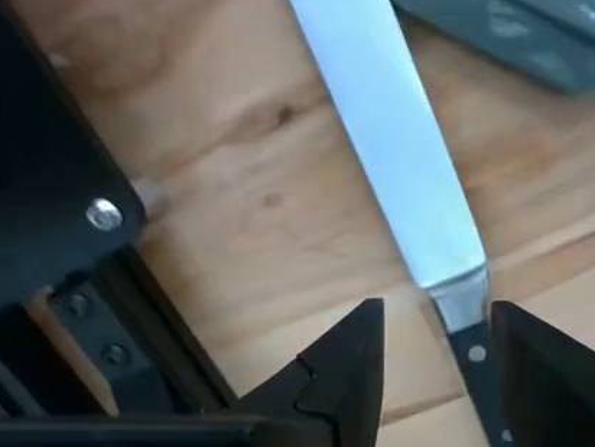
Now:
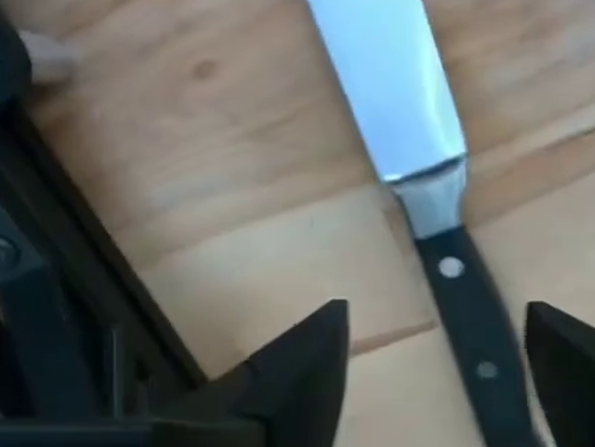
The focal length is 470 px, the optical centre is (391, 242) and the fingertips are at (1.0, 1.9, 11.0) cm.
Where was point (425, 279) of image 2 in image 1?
[454, 358]
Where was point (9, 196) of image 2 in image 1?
[122, 312]
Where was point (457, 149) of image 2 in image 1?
[478, 259]
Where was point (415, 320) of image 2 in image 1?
[446, 390]
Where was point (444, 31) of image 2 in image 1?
[464, 165]
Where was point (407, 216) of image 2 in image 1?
[440, 314]
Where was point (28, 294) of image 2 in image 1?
[138, 388]
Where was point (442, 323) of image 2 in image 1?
[469, 395]
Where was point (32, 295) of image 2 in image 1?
[141, 389]
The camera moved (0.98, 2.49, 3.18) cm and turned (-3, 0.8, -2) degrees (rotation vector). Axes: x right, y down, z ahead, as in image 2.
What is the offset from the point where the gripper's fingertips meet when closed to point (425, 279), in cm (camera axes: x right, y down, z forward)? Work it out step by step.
Same point in image 1: (454, 358)
Lens distortion: small
With the camera's turn undone = (454, 358) rotated by (3, -0.8, 2) degrees = (443, 334)
Shift in y = 334 - 279 = 55 px
Pixels from centre = 334 - 242 = 92 px
Depth = (focal length * move down - pixels from centre * move ahead) / shift = (470 * 2.49 - 92 * 3.18) / 55 = (1170.3 - 292.56) / 55 = 877.74 / 55 = 16.0 cm
Right of the camera = (x - centre x) * depth / focal length = (425 - 391) * 16.0 / 470 = 1.2 cm
Down from the camera = (y - centre y) * depth / focal length = (279 - 242) * 16.0 / 470 = 1.3 cm
From the fingertips = (right, down, depth) - fingertips = (1.2, 1.3, 16.0) - (1.0, 1.9, 11.0) = (0.2, -0.6, 5.0) cm
Between the fingers? no
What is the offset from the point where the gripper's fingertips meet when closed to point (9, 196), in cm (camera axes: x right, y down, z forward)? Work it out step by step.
Same point in image 1: (122, 312)
Lens distortion: small
With the camera's turn undone = (122, 312) rotated by (3, -0.8, 2) degrees = (113, 278)
Shift in x = 113 - 9 = 104 px
Pixels from centre = 113 - 391 = -278 px
Depth = (focal length * move right - pixels from centre * move ahead) / shift = (470 * 0.98 - (-278) * 3.18) / 104 = (460.6 - (-884.04)) / 104 = 1344.64 / 104 = 12.9 cm
Right of the camera: about -10.7 cm
Down from the camera: about -1.3 cm
From the fingertips = (right, down, depth) - fingertips = (-10.7, -1.3, 12.9) - (1.0, 1.9, 11.0) = (-11.7, -3.2, 1.9) cm
Between the fingers? no
